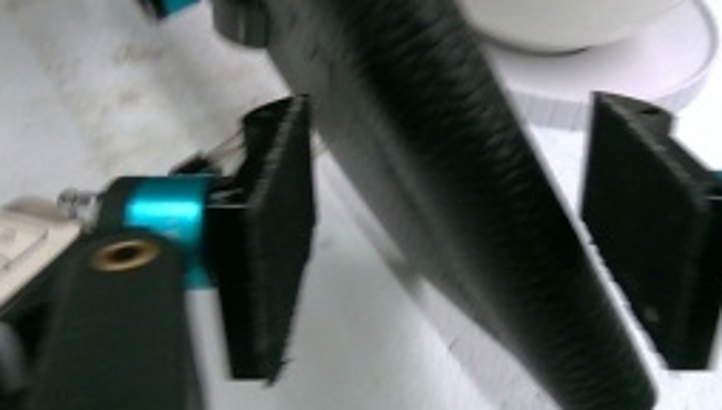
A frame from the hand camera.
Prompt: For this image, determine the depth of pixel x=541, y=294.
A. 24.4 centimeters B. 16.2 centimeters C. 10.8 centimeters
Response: C

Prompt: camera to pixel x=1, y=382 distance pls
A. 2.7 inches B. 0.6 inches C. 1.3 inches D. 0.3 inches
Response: A

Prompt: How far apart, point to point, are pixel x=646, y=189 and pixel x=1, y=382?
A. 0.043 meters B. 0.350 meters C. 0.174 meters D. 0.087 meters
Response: D

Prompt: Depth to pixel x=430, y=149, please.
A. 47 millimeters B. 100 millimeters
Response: B

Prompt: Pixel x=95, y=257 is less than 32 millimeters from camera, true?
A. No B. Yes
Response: A

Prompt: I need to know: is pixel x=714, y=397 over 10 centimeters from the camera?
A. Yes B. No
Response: A

